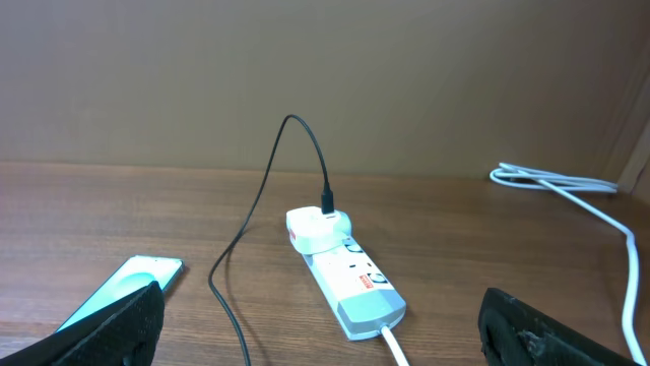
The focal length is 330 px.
quick check: the phone at x=143, y=269 left or right of the tool tip
left
If we only count the gripper's forward direction, how far is the phone at x=143, y=269 from the fingertips, in mm?
219
